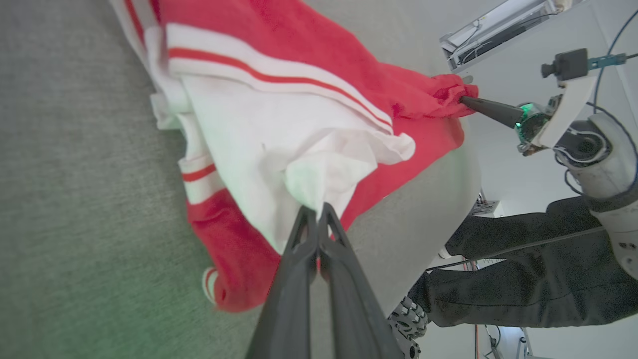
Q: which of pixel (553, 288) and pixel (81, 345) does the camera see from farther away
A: pixel (553, 288)
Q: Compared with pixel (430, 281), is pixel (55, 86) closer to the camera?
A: yes
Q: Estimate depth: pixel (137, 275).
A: 4.2 inches
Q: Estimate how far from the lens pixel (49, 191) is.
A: 3.7 inches
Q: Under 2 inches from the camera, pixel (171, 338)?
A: no
